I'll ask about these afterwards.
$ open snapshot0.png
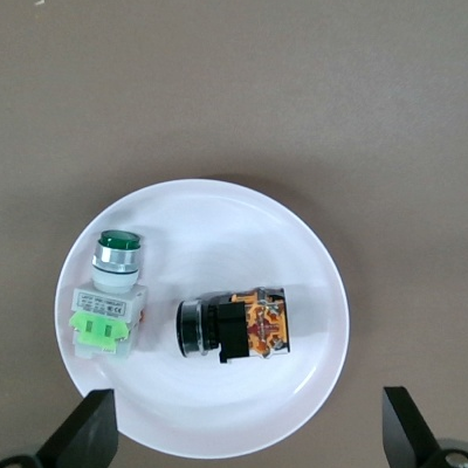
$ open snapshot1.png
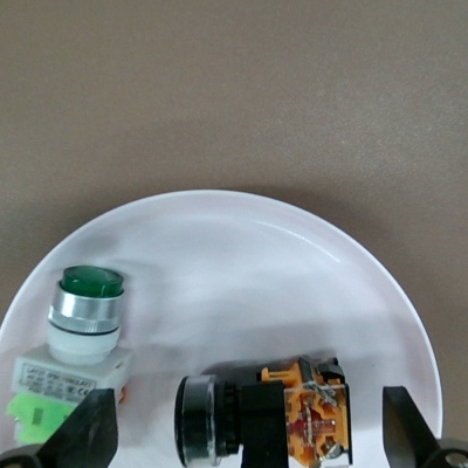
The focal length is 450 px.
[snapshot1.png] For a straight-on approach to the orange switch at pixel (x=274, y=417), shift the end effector 0.009 m to the right and 0.014 m down.
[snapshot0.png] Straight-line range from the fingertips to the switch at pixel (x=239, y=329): 0.111 m.
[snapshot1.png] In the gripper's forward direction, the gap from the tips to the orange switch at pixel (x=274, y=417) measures 0.011 m.
